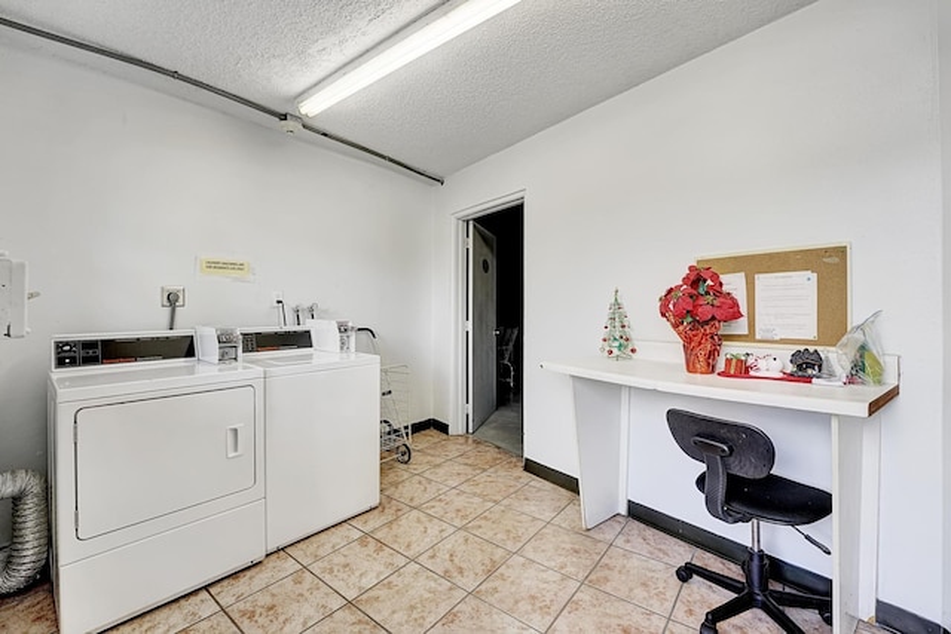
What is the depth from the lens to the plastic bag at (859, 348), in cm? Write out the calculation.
Edge pixels: (874, 312), (878, 385)
Physical size across the view: about 29.2 cm
Apparent size = sqrt((878 - 874)^2 + (385 - 312)^2) = 73 px
Focal length: about 370 px
Distance = focal length * physical size / apparent size = 370 * 29.2 / 73 = 148.0 cm
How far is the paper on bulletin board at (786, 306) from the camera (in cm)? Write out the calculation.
Edge pixels: (786, 271), (786, 340)
Physical size across the view: about 32.1 cm
Apparent size = 340 - 271 = 69 px
Distance = focal length * physical size / apparent size = 370 * 32.1 / 69 = 172.1 cm
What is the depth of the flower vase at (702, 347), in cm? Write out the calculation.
Edge pixels: (699, 324), (699, 374)
Physical size across the view: about 24.6 cm
Apparent size = 374 - 324 = 50 px
Distance = focal length * physical size / apparent size = 370 * 24.6 / 50 = 182.0 cm
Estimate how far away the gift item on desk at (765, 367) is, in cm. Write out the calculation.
Edge pixels: (747, 366), (783, 366)
Physical size across the view: about 16.8 cm
Apparent size = 783 - 747 = 36 px
Distance = focal length * physical size / apparent size = 370 * 16.8 / 36 = 172.7 cm
